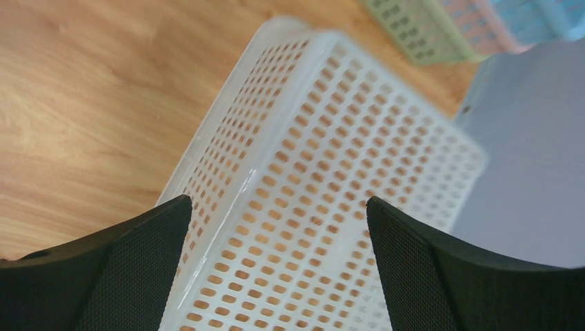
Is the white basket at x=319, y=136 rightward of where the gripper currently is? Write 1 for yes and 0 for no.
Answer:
1
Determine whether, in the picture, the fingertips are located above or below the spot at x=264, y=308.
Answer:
above
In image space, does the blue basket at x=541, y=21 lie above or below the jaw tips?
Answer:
above
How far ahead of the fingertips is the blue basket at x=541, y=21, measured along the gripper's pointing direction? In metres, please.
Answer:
around 0.131m
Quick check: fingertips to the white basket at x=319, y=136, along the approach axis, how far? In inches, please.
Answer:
around 2.8in
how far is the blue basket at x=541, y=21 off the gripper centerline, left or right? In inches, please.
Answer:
7.2in right
